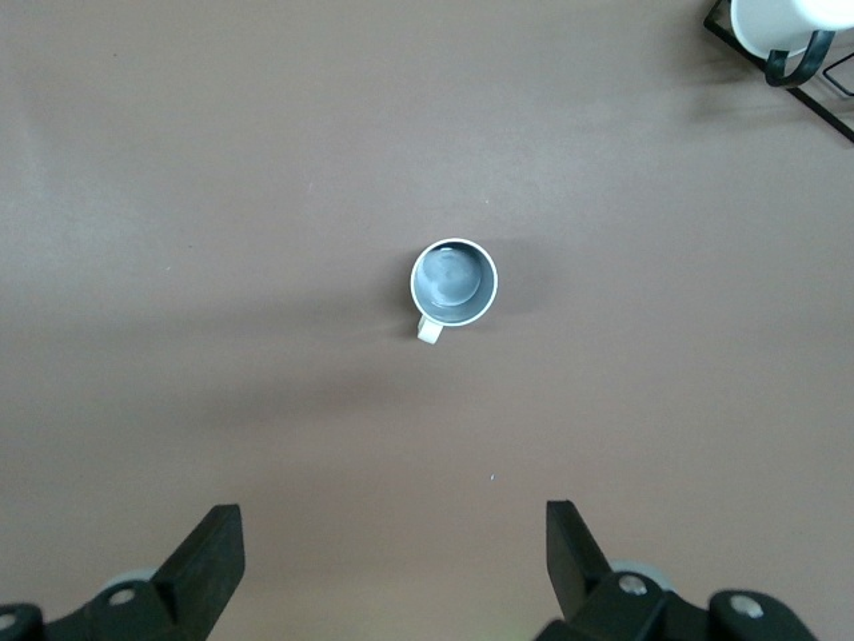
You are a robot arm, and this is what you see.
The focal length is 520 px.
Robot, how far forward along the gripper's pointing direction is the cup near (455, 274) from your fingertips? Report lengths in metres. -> 0.432 m.
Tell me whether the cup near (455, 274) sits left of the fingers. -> No.
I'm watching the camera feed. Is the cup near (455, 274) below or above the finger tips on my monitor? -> Above.
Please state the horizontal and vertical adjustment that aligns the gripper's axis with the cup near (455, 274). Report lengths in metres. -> Right 0.043 m and up 0.065 m.
